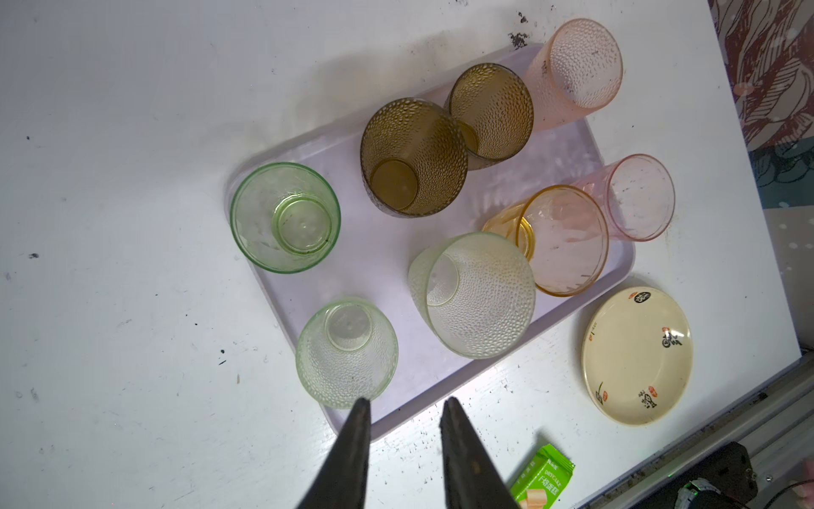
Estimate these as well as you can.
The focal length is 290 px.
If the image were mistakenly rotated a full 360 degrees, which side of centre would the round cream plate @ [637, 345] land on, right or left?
right
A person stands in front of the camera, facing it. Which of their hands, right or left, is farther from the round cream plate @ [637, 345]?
right
